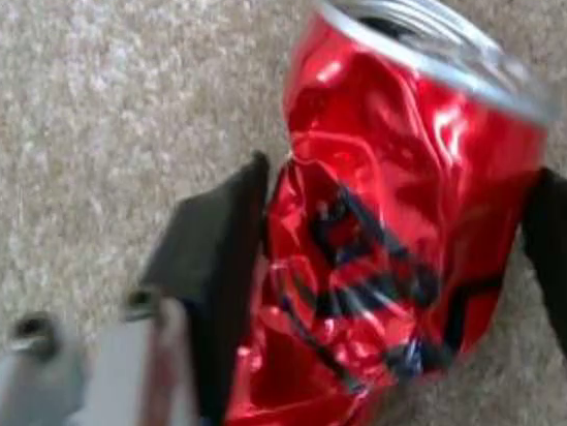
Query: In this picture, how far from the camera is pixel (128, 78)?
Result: approximately 17.1cm
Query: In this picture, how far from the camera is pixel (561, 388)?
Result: approximately 11.3cm
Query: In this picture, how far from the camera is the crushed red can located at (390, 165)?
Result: approximately 10.4cm
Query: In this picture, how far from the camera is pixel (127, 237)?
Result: approximately 16.5cm
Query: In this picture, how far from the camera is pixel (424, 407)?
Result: approximately 12.5cm
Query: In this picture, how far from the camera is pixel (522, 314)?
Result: approximately 11.9cm
